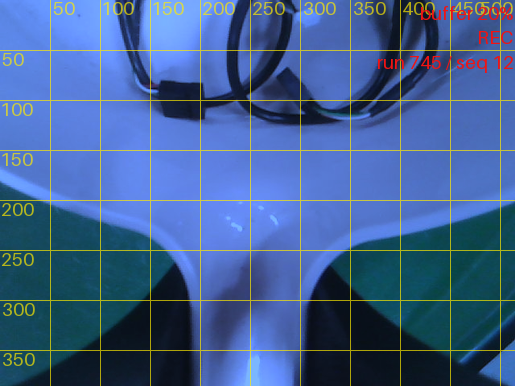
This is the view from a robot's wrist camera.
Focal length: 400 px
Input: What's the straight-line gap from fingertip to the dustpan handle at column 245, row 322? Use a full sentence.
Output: Measured from the fingertips, the dustpan handle at column 245, row 322 is 2.5 cm away.
